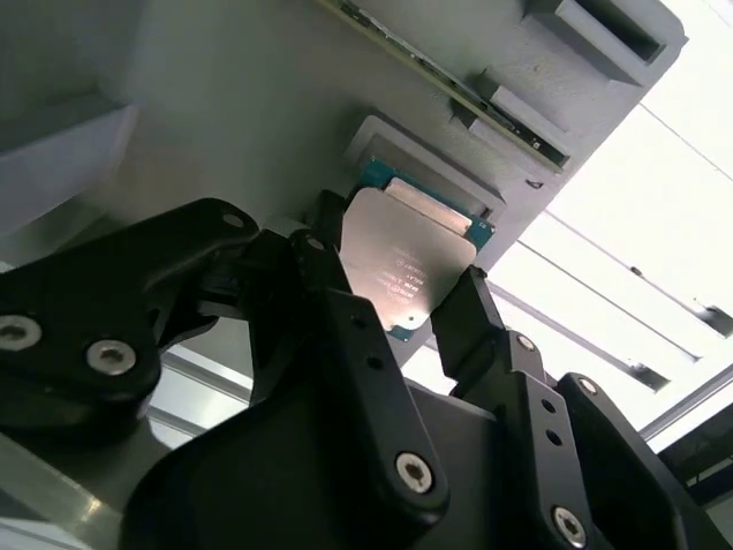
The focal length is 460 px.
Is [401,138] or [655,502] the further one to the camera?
[401,138]

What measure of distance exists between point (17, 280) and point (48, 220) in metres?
0.136

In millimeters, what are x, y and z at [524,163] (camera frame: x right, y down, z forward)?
(48, -34, 137)

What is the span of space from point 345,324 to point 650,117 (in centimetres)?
14.4

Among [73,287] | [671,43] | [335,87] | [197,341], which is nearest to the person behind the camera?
[73,287]

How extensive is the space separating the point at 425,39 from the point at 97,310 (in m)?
0.124

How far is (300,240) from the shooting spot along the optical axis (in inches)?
4.38

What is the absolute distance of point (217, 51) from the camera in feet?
0.479

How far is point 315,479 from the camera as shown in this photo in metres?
0.064

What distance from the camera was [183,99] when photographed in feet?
0.505

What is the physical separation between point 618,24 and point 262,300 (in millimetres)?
120

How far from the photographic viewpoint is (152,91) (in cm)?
15.2

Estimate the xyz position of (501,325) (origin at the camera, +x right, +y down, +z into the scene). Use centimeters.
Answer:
(3.8, 1.4, 12.7)

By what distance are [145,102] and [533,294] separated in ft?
0.551

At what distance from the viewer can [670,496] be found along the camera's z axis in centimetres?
8.3

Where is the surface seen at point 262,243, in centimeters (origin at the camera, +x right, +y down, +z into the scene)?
(-2.6, -0.8, 11.4)

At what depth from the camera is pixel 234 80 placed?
0.150 m

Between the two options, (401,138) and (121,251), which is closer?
(121,251)

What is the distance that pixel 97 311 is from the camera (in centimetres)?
6.8

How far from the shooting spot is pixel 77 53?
14.7 centimetres

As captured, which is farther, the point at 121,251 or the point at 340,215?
the point at 340,215

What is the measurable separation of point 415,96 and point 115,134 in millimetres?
103

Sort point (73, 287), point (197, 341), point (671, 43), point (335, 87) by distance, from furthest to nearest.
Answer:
point (197, 341), point (335, 87), point (671, 43), point (73, 287)
